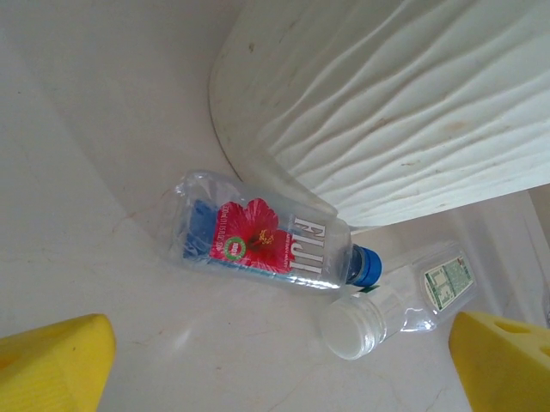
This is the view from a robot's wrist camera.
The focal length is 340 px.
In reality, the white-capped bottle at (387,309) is forty-eight millimetres wide.
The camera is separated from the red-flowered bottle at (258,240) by one hundred ninety-two millimetres.
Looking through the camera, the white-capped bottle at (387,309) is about two hundred forty-eight millimetres away.
